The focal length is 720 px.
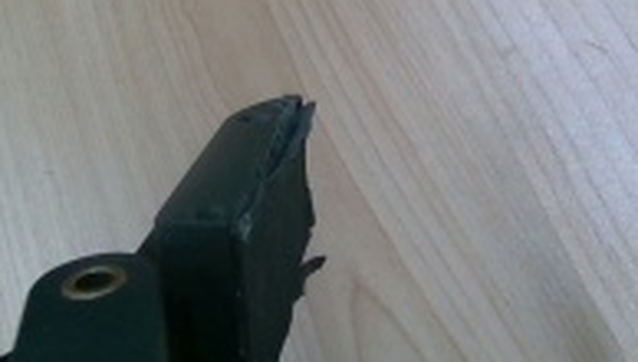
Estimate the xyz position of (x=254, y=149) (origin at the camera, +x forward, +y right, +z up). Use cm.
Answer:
(8.7, -0.7, 0.4)

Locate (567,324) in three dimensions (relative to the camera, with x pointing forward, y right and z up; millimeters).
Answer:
(154, 54, -31)

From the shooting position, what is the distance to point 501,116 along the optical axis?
172mm

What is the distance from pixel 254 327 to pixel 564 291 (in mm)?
100

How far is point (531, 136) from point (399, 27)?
1.85 inches

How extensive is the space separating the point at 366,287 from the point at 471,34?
70 mm

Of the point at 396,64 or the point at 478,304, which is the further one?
the point at 396,64

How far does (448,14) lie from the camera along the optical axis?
0.18m

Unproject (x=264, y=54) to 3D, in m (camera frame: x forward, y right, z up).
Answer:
(0.199, -0.014, 0.035)

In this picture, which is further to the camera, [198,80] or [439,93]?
[198,80]

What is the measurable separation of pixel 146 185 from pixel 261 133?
0.371ft

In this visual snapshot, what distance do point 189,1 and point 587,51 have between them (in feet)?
0.38

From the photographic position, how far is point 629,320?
0.15m

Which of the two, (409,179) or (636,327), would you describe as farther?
(409,179)

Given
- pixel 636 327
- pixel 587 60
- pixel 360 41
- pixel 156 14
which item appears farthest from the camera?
pixel 156 14

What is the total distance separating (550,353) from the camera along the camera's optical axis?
153 mm

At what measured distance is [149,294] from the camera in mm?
71

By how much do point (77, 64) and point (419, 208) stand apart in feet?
0.37

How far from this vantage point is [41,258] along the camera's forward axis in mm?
201

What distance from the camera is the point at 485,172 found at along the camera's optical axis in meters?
0.17

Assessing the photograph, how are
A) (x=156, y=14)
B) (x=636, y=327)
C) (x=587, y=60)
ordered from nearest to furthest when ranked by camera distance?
(x=636, y=327) < (x=587, y=60) < (x=156, y=14)

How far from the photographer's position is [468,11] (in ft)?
0.60

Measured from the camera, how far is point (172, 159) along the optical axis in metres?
0.20
